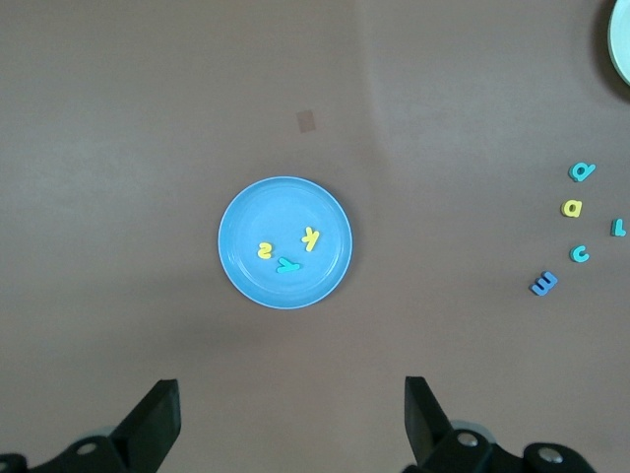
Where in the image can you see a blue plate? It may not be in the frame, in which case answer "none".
(247, 222)
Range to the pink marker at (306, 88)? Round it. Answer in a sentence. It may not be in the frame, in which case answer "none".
none
